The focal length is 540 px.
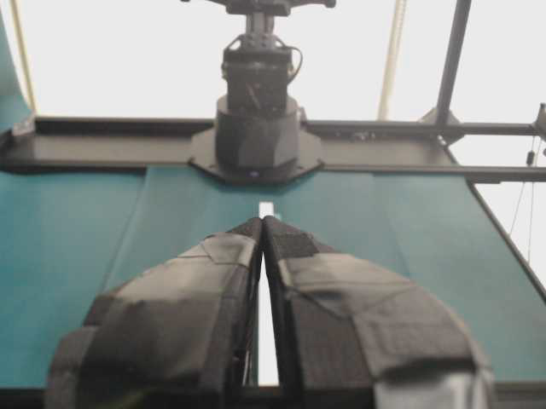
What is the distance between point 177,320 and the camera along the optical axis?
8.9 centimetres

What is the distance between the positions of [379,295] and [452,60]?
0.798 metres

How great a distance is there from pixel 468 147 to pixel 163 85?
0.764 meters

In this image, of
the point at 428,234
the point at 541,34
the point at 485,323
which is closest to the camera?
the point at 485,323

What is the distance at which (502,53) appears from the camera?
1.277 m

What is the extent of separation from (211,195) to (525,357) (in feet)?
1.234

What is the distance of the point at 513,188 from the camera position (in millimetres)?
705

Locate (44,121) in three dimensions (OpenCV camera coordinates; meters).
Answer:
(-0.342, -0.125, 0.847)

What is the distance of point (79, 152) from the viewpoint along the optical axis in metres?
0.771

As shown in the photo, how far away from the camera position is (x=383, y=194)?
0.664 meters

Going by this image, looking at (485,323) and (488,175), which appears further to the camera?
(488,175)

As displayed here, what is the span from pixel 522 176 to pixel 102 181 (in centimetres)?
54.1

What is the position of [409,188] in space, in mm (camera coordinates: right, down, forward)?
(184, -15, 680)

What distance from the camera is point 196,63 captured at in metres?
1.284

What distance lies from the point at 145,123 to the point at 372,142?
1.139 feet

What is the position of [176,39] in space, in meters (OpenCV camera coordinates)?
(-0.201, -0.375, 1.257)

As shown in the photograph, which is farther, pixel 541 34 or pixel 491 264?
pixel 541 34

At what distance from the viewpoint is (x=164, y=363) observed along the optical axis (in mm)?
84

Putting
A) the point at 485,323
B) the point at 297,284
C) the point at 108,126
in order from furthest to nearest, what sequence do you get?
the point at 108,126 → the point at 485,323 → the point at 297,284

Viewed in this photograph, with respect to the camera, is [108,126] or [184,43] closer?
[108,126]

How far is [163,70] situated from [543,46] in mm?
893

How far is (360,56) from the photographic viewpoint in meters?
1.316

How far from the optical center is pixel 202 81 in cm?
130.2
